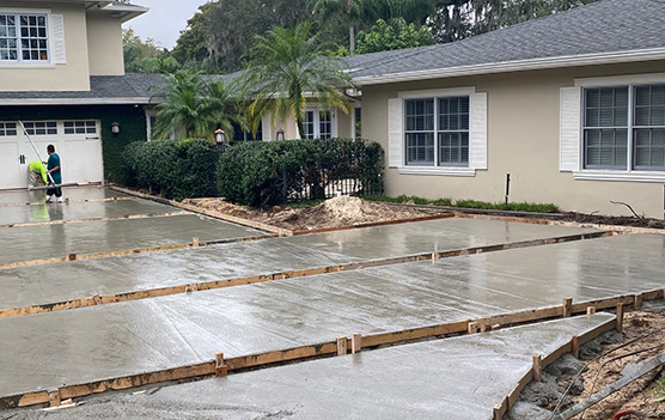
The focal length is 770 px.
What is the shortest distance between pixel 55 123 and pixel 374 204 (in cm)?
1318

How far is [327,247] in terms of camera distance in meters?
10.8

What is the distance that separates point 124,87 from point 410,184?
11952 mm

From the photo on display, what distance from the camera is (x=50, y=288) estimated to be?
8.01 meters

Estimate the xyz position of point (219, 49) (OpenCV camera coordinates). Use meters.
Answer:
(-6.64, -9.40, 45.06)

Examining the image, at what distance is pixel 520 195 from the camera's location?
14.9 meters

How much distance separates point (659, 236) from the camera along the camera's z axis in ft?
37.1

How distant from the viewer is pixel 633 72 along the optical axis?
1310cm

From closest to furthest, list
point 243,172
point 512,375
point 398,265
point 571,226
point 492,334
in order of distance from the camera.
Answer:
point 512,375 < point 492,334 < point 398,265 < point 571,226 < point 243,172

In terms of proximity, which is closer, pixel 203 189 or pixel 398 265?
pixel 398 265

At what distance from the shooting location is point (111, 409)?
4.64 meters

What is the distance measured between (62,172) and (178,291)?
17.3 m

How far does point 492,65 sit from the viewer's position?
14520mm

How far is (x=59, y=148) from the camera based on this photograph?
23470 mm

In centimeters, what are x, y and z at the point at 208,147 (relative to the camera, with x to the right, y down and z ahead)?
(-284, -143, 1757)

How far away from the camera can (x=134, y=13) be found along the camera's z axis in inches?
1007

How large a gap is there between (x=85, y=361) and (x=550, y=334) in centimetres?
363

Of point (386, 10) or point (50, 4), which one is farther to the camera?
point (386, 10)

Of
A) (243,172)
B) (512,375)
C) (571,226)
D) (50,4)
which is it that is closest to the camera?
(512,375)

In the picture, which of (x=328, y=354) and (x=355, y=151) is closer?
(x=328, y=354)

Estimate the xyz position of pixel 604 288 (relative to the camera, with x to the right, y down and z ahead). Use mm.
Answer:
(2627, 771, 7763)

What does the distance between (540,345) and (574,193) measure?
28.2ft

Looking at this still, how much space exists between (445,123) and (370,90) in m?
2.25
